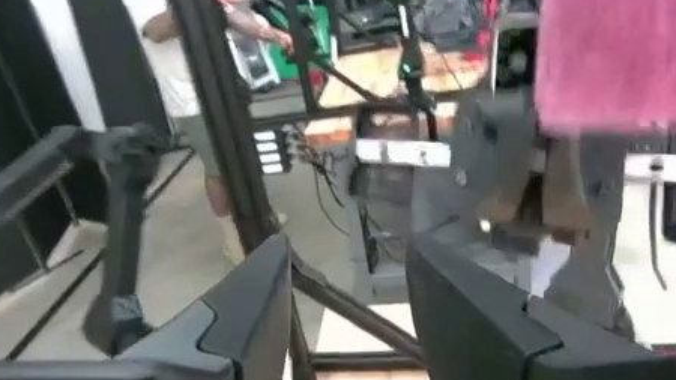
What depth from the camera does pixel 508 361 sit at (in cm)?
6.6

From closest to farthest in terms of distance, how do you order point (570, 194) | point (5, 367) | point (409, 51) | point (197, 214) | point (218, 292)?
point (5, 367)
point (218, 292)
point (570, 194)
point (409, 51)
point (197, 214)

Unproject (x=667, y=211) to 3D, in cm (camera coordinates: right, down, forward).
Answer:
(14.4, 0.9, 22.1)

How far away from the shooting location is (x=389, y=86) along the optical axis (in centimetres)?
176.6

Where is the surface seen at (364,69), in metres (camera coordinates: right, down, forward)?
(0.108, -0.508, 2.061)

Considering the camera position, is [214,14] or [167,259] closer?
[214,14]

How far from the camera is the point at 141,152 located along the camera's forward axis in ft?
1.961

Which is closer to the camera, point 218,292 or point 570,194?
point 218,292

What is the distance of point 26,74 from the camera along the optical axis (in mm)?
2618

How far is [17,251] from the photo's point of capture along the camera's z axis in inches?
103.87

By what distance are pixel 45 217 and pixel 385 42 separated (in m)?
2.260

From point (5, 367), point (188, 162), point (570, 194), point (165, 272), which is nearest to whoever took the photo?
point (5, 367)

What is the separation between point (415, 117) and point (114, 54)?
3.769 meters

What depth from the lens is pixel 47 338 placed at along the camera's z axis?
221.7cm

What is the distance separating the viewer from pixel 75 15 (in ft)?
11.123

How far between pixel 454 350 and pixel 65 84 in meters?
3.053

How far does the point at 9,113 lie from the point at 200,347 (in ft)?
10.386

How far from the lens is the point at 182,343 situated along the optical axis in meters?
0.060

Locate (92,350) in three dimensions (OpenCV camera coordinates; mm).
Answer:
(-1074, 702, 2086)

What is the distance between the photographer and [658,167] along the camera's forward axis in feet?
0.710

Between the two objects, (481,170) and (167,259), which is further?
(167,259)

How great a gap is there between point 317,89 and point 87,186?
1.949 m

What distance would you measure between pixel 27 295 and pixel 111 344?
2.429 meters
